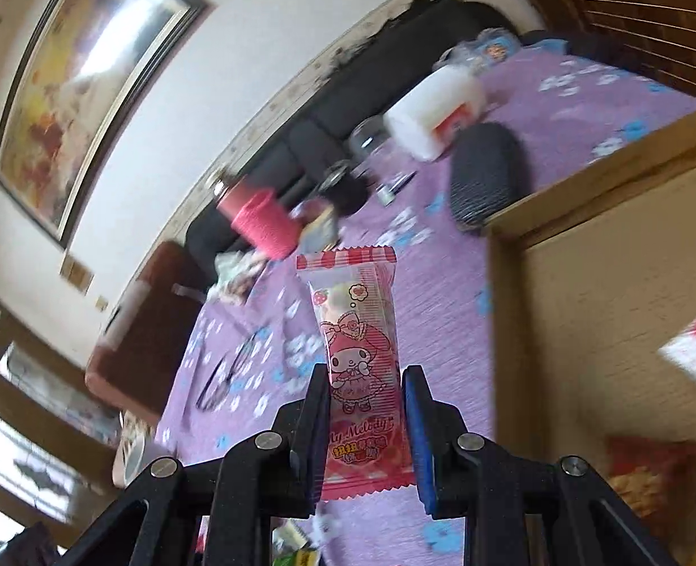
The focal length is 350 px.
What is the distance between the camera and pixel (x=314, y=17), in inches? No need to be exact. 48 inches
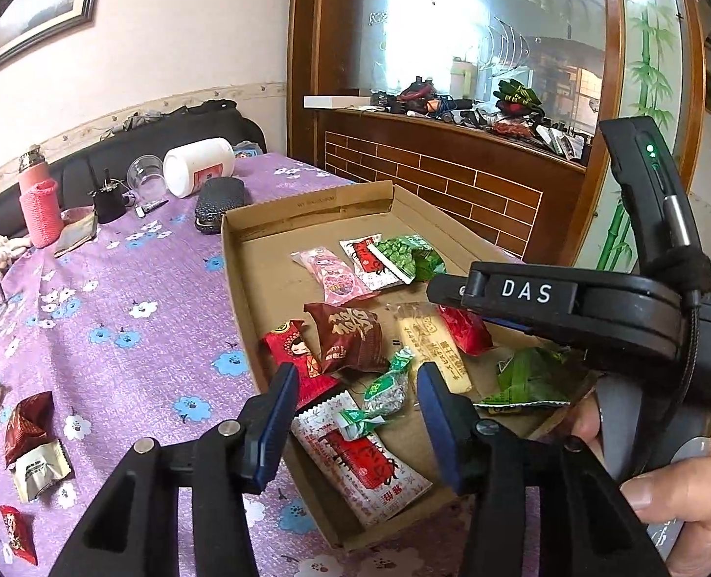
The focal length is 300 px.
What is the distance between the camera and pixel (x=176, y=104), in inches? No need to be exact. 46 inches
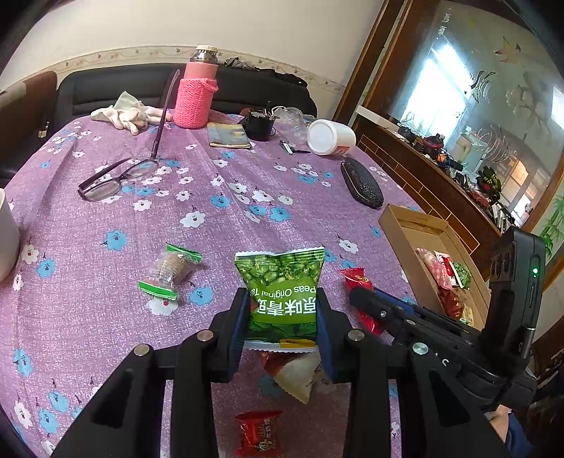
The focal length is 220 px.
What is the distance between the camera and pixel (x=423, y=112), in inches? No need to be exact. 39 inches
